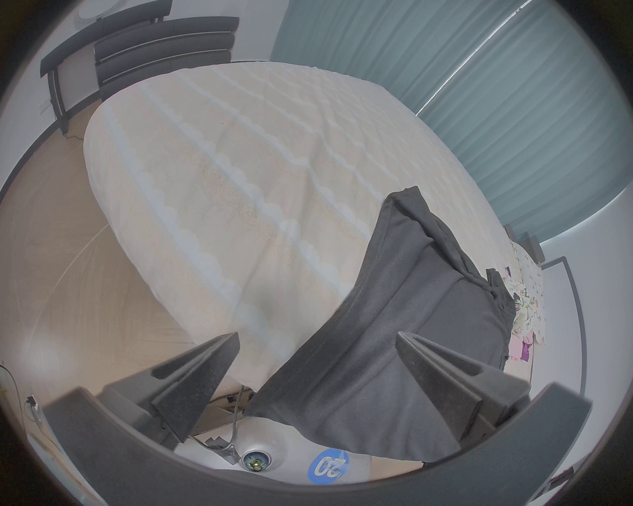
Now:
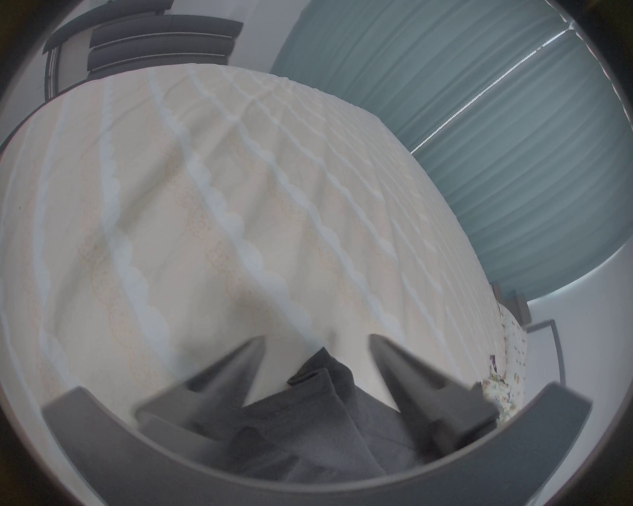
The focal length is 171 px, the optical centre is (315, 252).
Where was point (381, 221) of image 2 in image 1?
[409, 154]
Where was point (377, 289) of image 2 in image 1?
[417, 180]
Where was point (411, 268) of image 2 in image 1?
[430, 178]
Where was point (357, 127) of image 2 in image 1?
[376, 100]
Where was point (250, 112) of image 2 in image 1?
[328, 98]
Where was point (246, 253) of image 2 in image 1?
[369, 155]
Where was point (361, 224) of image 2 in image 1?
[401, 153]
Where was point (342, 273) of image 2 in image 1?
[401, 169]
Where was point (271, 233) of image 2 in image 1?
[373, 151]
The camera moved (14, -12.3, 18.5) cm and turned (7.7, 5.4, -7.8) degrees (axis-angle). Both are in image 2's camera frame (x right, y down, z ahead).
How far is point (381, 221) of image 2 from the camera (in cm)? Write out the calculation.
Same point in image 1: (409, 154)
Lens distortion: too large to triangulate
Depth: about 24.0 cm
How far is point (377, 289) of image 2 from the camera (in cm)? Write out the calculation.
Same point in image 1: (417, 180)
Lens distortion: too large to triangulate
Depth: about 17.7 cm
